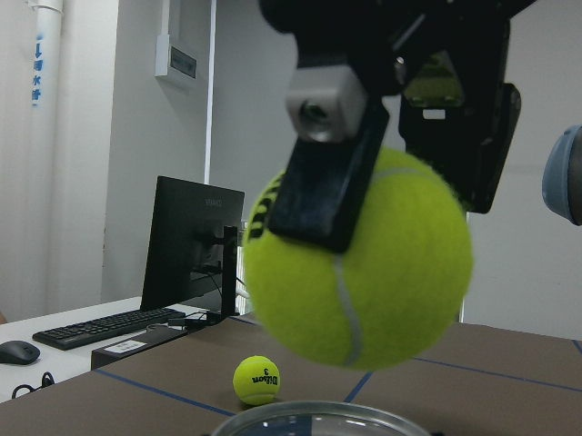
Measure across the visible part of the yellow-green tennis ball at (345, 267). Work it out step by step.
Physical size ≈ 6.4 cm
Edge pixels: (250, 293), (469, 235)
Size in the image = √((469 − 250)² + (293 − 235)²) = 227 px
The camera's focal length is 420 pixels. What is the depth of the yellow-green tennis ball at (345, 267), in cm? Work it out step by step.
Depth = focal length × physical size / size in the image = 420 × 6.4 / 227 = 11.8 cm
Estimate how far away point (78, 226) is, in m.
2.25
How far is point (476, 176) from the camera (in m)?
0.17
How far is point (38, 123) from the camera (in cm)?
218.3
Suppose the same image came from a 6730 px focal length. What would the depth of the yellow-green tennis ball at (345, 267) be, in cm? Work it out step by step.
Depth = focal length × physical size / size in the image = 6730 × 6.4 / 227 = 189.7 cm
